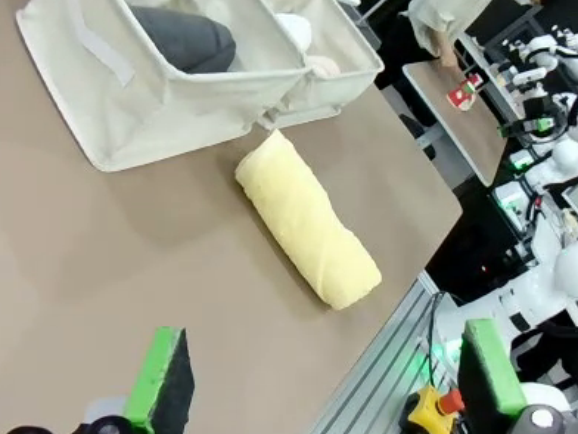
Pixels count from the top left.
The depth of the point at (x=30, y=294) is 375mm.
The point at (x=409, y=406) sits 886mm from the camera.
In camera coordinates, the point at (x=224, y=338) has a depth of 498mm.
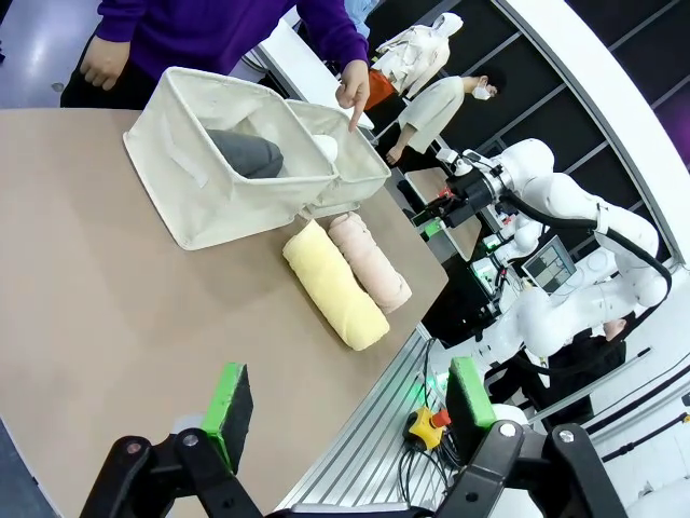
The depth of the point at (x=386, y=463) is 746mm.
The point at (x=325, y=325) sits 622mm from the camera.
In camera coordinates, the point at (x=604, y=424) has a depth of 2191mm.
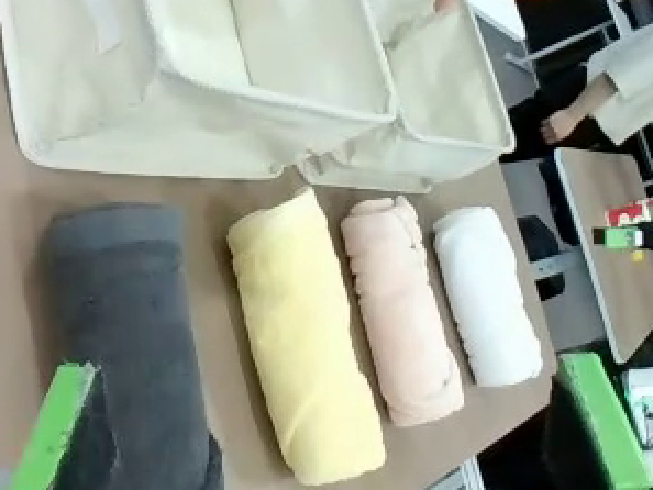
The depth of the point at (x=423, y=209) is 943mm.
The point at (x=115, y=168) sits 536mm from the camera.
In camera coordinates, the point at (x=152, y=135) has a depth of 503mm.
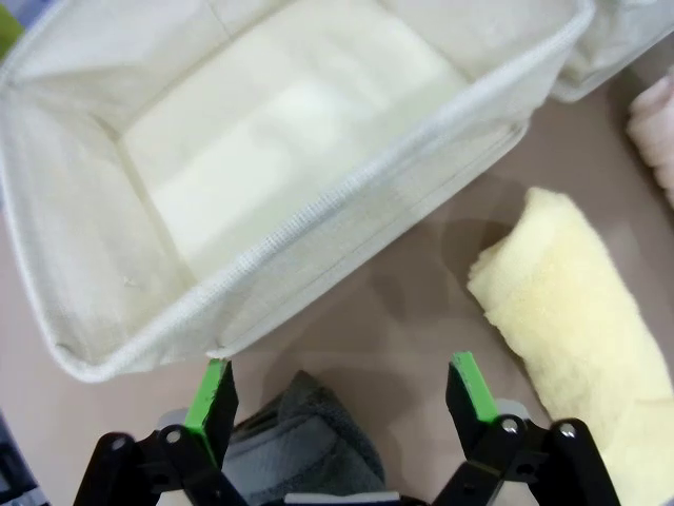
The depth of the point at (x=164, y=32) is 219mm.
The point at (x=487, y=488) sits 71mm from the camera.
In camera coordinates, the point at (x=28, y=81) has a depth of 172mm.
